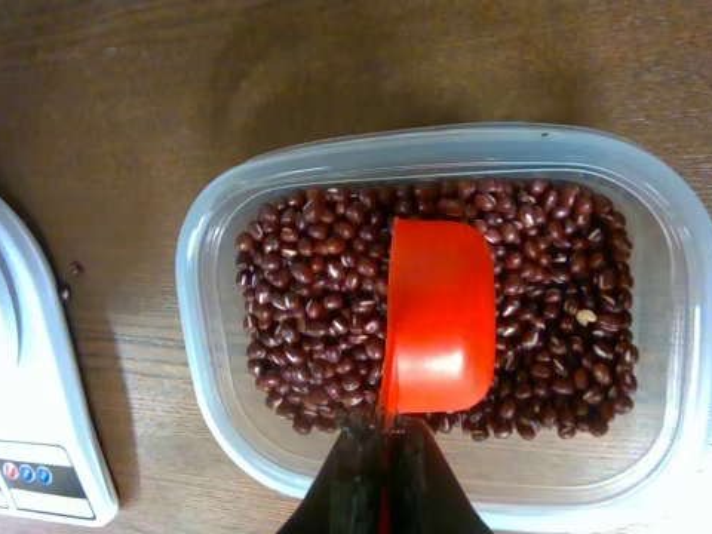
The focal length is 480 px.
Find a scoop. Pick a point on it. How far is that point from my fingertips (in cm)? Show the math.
Where the fingertips would meet: at (393, 442), depth ≈ 9.5 cm
Scoop: at (439, 325), depth ≈ 12.3 cm
Ahead = object depth - fingertip depth = 12.3 - 9.5 = 2.8 cm
Right of the fingertips ≈ 1.2 cm
Down from the fingertips ≈ -2.0 cm
Straight-line distance = √(ahead² + right² + down²) = √(2.8² + 1.2² + (-2.0)²) = 3.6 cm
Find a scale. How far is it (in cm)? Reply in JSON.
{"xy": [15, 462], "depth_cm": 29.0}
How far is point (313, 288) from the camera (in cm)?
16.8
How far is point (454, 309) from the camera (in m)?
0.124
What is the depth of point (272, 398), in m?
0.182
